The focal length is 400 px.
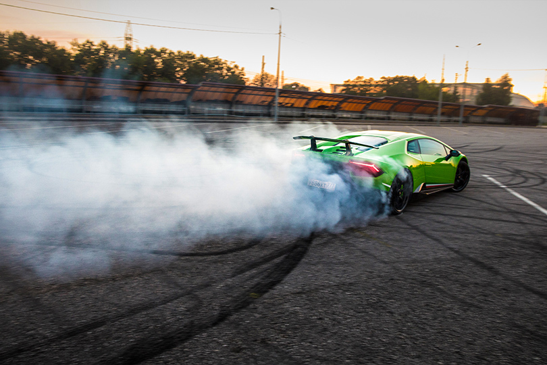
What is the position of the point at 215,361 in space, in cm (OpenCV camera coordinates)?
(-34, 105, 233)

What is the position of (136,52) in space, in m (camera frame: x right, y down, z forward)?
(-22.45, -21.24, 64.81)

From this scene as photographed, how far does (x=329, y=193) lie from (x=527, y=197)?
173 inches

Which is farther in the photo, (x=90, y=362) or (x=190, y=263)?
(x=190, y=263)

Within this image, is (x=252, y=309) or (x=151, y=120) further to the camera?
(x=151, y=120)

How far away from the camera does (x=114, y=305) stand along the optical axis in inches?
116

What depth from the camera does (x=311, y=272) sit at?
369cm

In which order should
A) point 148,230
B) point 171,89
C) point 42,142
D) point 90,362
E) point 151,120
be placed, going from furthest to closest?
1. point 171,89
2. point 151,120
3. point 42,142
4. point 148,230
5. point 90,362

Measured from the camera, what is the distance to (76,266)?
143 inches

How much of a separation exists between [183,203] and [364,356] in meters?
4.16

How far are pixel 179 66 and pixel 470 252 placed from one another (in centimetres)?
7427

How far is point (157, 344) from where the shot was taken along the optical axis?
2490mm

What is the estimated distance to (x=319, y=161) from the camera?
6.14 meters

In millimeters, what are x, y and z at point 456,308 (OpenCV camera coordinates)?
(1434, 985, 3104)

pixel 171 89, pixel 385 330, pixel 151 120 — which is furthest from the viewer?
pixel 171 89

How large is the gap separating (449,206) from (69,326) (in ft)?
19.7

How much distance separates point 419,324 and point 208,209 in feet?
11.7

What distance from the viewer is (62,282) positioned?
331cm

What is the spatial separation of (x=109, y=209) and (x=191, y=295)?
3.07 metres

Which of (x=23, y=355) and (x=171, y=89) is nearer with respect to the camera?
(x=23, y=355)

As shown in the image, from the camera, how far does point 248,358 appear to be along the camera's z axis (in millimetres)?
2385

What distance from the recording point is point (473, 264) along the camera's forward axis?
13.3ft

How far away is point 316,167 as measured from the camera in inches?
243
